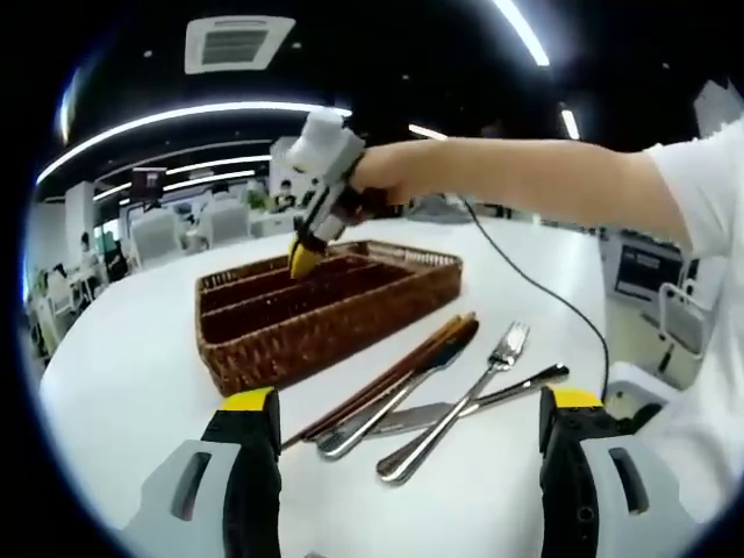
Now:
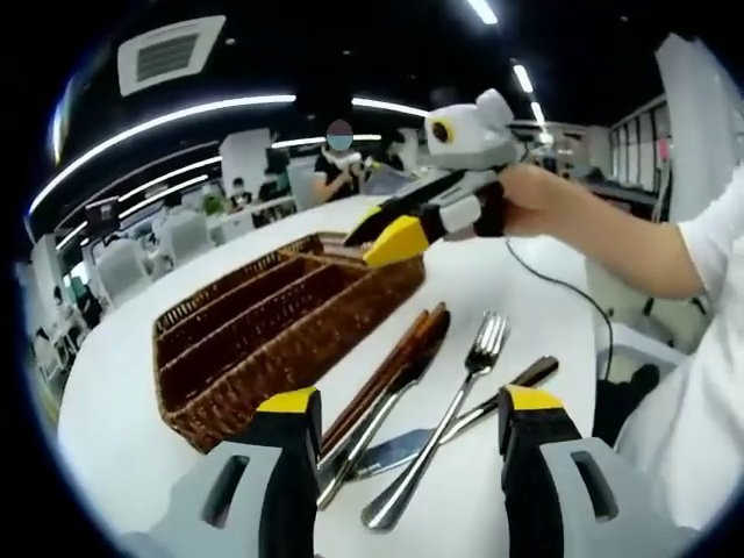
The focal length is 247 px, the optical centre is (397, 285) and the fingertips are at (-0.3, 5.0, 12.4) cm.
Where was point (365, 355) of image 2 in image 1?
[400, 341]
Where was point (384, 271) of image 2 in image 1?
[430, 276]
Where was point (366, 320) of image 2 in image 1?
[406, 314]
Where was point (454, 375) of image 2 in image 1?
[477, 367]
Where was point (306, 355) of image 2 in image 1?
[350, 328]
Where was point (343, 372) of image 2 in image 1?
[378, 351]
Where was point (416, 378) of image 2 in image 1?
[443, 364]
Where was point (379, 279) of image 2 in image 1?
[424, 283]
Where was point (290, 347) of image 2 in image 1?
[339, 316]
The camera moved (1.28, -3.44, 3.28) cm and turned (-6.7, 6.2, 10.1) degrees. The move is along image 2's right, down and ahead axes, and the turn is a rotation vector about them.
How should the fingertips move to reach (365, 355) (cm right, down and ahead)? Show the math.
Same point in image 1: (400, 341)
Lens distortion: small
Corrected for the turn = (400, 341) rotated by (6.7, -6.2, -10.1) degrees = (381, 312)
Parallax in y = 312 − 355 = -43 px
Pixels from centre = 312 − 285 = 27 px
Depth = (focal length × move down − pixels from centre × move ahead) ÷ parallax = (247 × (-3.44) − 27 × 3.28) ÷ (-43) = (-849.68 − 88.56) ÷ (-43) = -938.24 ÷ (-43) = 21.8 cm
Right of the camera = (x − centre x) × depth ÷ focal length = (365 − 397) × 21.8 ÷ 247 = -2.8 cm
Down from the camera = (y − centre y) × depth ÷ focal length = (355 − 285) × 21.8 ÷ 247 = 6.2 cm
From the fingertips = (right, down, depth) − fingertips = (-2.8, 6.2, 21.8) − (-0.3, 5.0, 12.4) = (-2.5, 1.2, 9.4) cm
If I closed now, would that point be between the fingertips? no
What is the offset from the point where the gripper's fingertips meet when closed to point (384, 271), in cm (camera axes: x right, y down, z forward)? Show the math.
Same point in image 1: (430, 276)
Lens distortion: small
Corrected for the turn = (430, 276) rotated by (6.7, -6.2, -10.1) degrees = (399, 244)
Parallax in y = 244 − 271 = -27 px
Pixels from centre = 244 − 285 = -41 px
Depth = (focal length × move down − pixels from centre × move ahead) ÷ parallax = (247 × (-3.44) − (-41) × 3.28) ÷ (-27) = (-849.68 − (-134.48)) ÷ (-27) = -715.2 ÷ (-27) = 26.5 cm
Right of the camera = (x − centre x) × depth ÷ focal length = (384 − 397) × 26.5 ÷ 247 = -1.4 cm
Down from the camera = (y − centre y) × depth ÷ focal length = (271 − 285) × 26.5 ÷ 247 = -1.5 cm
From the fingertips = (right, down, depth) − fingertips = (-1.4, -1.5, 26.5) − (-0.3, 5.0, 12.4) = (-1.1, -6.5, 14.1) cm
If I closed now, would that point be between the fingertips? no
